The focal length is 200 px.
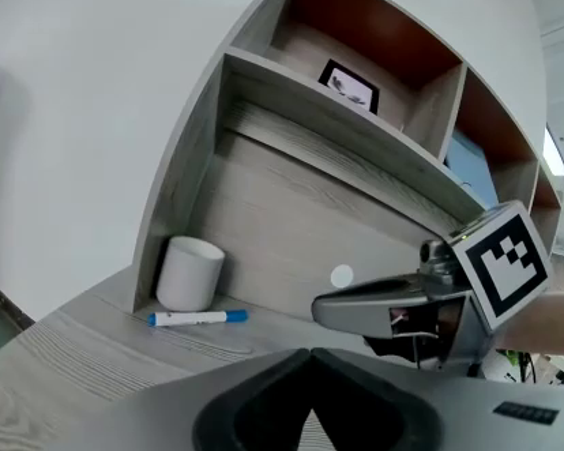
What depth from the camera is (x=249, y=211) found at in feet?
1.16

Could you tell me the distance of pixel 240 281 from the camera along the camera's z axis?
0.37 metres

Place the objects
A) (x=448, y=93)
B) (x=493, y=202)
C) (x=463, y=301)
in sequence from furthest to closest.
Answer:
(x=493, y=202), (x=448, y=93), (x=463, y=301)

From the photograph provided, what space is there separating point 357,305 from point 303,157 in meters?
0.26

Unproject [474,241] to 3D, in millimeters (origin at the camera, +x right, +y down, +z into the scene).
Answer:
(117, 8, 94)

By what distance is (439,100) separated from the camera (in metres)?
0.26

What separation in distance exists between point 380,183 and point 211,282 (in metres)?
0.33

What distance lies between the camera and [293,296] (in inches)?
15.00

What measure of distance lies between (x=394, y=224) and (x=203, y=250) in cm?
35.7

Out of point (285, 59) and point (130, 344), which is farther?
point (285, 59)

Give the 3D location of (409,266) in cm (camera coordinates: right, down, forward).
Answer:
(27.9, 8.8, 39.4)

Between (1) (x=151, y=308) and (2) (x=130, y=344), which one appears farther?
(1) (x=151, y=308)

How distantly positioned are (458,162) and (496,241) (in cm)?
31.1

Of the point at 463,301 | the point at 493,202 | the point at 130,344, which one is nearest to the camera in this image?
the point at 463,301

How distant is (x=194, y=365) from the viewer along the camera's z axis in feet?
0.62

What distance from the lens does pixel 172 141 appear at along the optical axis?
20.3 cm

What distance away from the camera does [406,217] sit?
14.85 inches

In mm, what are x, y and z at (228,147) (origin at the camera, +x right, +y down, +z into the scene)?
(-91, -130, 336)

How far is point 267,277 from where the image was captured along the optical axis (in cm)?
37.2

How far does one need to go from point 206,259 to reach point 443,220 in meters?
0.46

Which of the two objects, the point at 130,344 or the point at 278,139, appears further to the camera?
the point at 278,139

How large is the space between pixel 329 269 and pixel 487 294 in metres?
0.30

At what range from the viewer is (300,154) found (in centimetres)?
33.3
